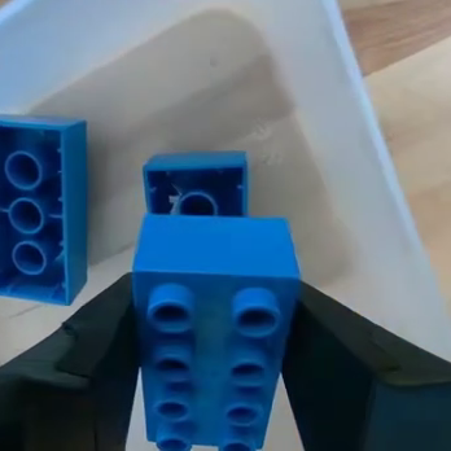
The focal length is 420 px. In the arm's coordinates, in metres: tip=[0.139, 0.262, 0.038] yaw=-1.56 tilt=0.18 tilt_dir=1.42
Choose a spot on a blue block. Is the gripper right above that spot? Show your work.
Blue block: at (213, 315)
Where the gripper would land: (210, 294)
Offset right in the image ~ 0.002 m
Offset up in the image ~ 0.007 m (measured parallel to the ground, though from here the point appears below the landing spot)
Image right, in the arm's axes = (cos(yaw), sin(yaw)) = (cos(-1.56), sin(-1.56)) = (0.011, -1.000)
Image up, in the arm's axes = (-sin(yaw), cos(yaw)) = (1.000, 0.011)
Move = offset right * image right + offset up * image up = 0.002 * (0.011, -1.000) + 0.007 * (1.000, 0.011) = (0.007, -0.002) m
Goal = tip + move = (0.139, 0.262) + (0.007, -0.002) = (0.146, 0.260) m
Length of the move = sqrt(0.007**2 + (-0.002)**2) = 0.007 m
Lined up (within 0.02 m)? 0.007 < 0.02, so yes
